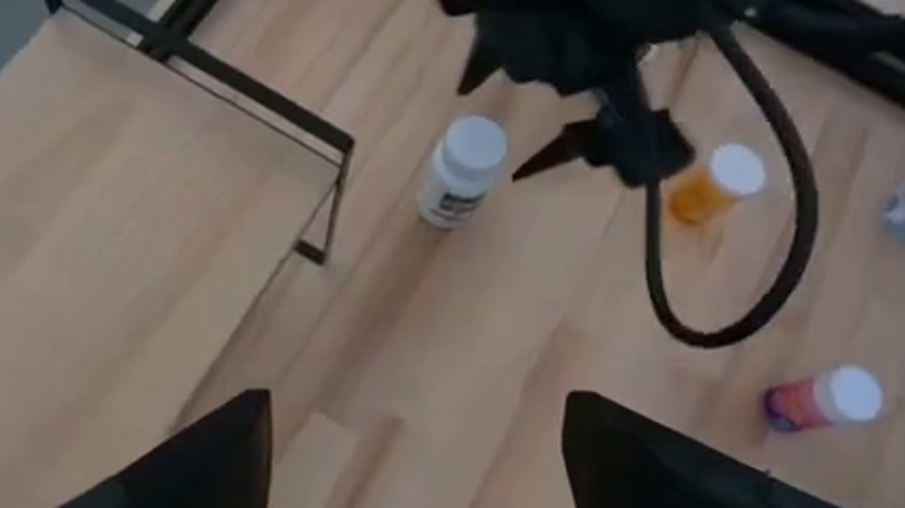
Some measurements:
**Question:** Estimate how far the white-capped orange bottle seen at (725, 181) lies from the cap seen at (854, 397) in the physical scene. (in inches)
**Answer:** 7.1 inches

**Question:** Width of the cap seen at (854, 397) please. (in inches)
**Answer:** 1.5 inches

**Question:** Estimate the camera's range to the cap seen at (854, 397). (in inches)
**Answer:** 18.8 inches

